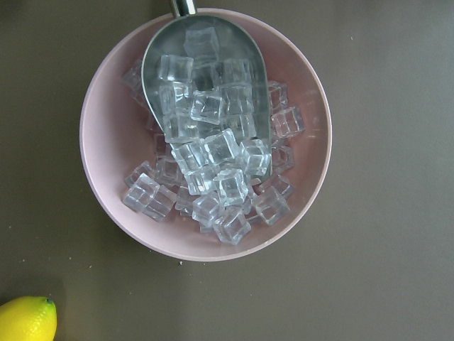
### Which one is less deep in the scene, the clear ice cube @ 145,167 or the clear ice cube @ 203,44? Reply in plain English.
It's the clear ice cube @ 203,44.

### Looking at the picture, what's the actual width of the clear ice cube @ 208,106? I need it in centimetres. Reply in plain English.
Maybe 2.5 centimetres.

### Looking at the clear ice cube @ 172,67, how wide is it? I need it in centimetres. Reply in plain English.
Maybe 2.6 centimetres.

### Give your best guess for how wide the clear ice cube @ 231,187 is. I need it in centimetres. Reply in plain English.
Somewhere near 2.4 centimetres.

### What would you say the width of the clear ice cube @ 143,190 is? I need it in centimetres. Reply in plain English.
About 2.0 centimetres, judging by the image.

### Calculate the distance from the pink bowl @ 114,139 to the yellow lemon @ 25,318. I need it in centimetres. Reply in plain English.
I get 19.8 centimetres.

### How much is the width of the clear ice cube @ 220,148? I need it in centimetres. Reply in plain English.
I'd put it at 2.5 centimetres.

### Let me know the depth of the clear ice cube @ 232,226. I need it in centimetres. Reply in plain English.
28.2 centimetres.

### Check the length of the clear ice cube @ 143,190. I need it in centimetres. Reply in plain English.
About 3.2 centimetres, I think.

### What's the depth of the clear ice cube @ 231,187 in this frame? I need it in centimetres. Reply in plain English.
Around 26.8 centimetres.

